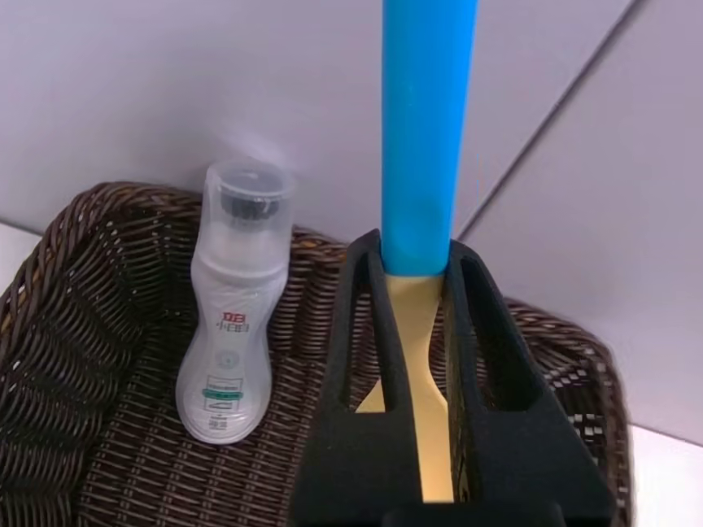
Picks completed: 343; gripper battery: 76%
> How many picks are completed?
343 picks are completed.
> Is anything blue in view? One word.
Yes
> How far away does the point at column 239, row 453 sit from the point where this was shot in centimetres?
~30.8 centimeters.
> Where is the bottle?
The bottle is in a dark brown woven basket.
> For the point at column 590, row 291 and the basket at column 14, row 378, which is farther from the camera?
The point at column 590, row 291.
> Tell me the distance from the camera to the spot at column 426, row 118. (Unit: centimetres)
~9.5 centimeters.
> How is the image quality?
The image is a little soft, but the main objects are easy to make out.
